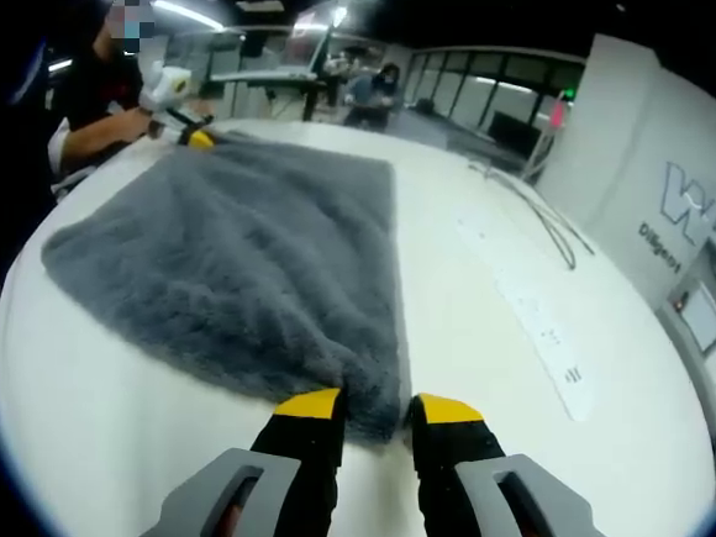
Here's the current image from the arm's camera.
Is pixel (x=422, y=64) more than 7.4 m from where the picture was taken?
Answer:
No
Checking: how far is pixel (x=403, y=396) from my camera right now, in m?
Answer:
Around 0.115 m
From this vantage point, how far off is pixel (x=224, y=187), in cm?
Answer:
Around 21.9 cm
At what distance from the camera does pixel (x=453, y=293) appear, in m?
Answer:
Around 0.208 m
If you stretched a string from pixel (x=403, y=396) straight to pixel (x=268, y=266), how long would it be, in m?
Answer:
Around 0.107 m
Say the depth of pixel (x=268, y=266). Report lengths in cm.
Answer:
Around 15.4 cm
